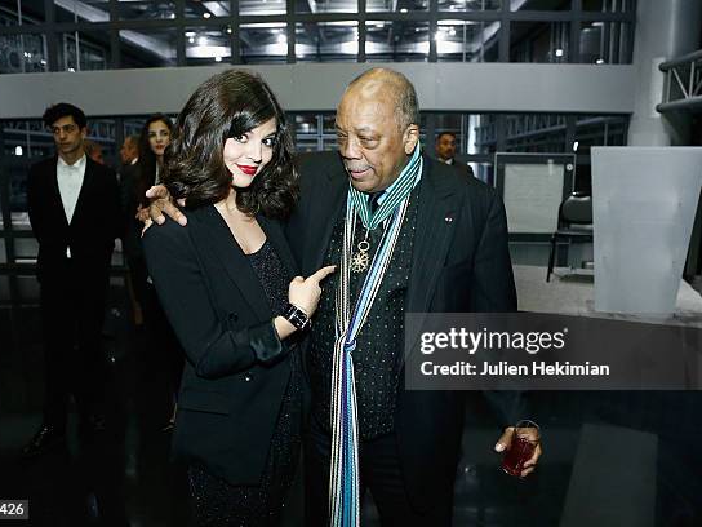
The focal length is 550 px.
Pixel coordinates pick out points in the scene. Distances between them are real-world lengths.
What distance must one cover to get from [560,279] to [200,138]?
16.0ft

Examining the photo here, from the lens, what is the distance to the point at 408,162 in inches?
58.4

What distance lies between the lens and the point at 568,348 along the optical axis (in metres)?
4.23

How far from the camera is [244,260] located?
1292mm

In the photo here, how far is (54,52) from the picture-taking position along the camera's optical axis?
312 inches

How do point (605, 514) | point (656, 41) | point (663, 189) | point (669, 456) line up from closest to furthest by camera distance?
point (605, 514) → point (669, 456) → point (663, 189) → point (656, 41)

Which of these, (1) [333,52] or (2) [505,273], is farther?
(1) [333,52]

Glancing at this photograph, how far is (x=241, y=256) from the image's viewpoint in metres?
1.29

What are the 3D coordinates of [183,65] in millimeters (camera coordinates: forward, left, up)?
(7676, 2375, 2814)

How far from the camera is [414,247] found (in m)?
1.41

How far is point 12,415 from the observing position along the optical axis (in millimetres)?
3357

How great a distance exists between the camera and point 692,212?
3781 millimetres

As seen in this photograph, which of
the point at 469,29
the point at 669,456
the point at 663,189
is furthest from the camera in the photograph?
the point at 469,29

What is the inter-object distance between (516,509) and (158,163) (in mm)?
2775

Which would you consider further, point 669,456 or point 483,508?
point 669,456

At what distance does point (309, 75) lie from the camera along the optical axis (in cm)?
747

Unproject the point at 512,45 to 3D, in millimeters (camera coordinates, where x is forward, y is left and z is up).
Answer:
(13520, -3969, 5339)

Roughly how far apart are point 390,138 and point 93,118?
770cm

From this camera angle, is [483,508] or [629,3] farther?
[629,3]

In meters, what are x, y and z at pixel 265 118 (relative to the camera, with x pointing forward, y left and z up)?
(1.30, 0.21, 0.35)

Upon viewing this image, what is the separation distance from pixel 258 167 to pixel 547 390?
130 inches

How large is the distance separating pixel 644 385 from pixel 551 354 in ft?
2.14

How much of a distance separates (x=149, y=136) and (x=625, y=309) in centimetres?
354
